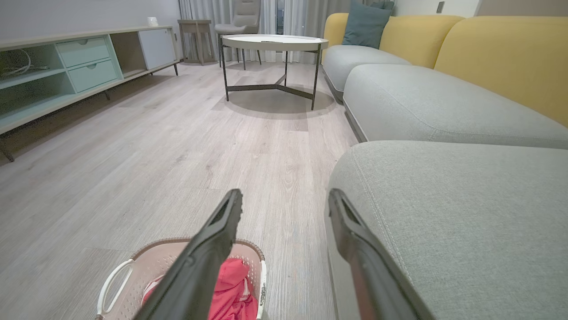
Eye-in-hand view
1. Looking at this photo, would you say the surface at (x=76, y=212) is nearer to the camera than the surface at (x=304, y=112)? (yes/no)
Yes
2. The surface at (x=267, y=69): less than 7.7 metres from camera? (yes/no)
Yes
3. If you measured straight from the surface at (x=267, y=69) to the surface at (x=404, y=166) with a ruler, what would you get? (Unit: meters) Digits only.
2.99
